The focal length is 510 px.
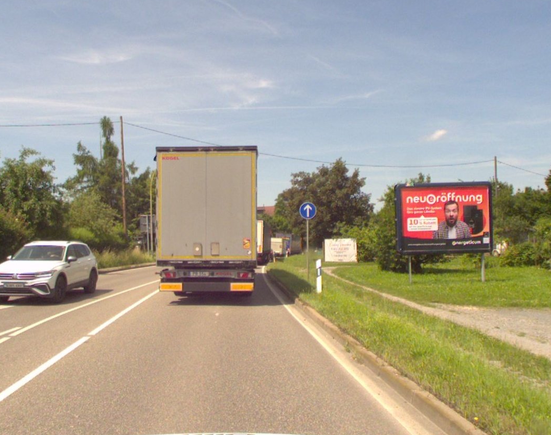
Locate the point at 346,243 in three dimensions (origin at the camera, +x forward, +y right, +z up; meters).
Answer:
(39.92, 5.04, -2.03)

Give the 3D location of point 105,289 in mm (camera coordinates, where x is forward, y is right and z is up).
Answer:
(16742, -5943, -2458)

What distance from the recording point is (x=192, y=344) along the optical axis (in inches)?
299

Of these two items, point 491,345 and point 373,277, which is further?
point 373,277

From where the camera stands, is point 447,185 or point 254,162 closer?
point 254,162

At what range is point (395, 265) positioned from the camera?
27.4 m

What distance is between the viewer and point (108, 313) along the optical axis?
10954mm

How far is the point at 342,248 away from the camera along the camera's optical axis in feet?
132

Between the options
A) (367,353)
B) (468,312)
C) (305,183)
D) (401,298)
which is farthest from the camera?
(305,183)

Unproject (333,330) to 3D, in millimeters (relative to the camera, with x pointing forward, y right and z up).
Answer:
(8364, 876, -1819)

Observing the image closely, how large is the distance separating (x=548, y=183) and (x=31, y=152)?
194 ft

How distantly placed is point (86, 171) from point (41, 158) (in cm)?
2721

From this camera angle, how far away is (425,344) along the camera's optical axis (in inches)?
270

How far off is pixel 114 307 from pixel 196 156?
4.25 meters

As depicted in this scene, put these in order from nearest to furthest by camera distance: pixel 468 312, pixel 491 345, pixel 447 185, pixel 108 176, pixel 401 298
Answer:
pixel 491 345 < pixel 468 312 < pixel 401 298 < pixel 447 185 < pixel 108 176

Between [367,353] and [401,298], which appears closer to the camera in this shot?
[367,353]

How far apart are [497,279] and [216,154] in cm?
1469

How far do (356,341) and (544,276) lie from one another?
60.9 feet

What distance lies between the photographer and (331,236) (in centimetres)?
4470

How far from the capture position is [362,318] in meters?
8.92

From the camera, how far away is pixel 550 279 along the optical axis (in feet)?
70.6

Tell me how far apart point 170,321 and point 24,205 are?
1618 cm

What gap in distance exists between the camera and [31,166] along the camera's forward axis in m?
23.8
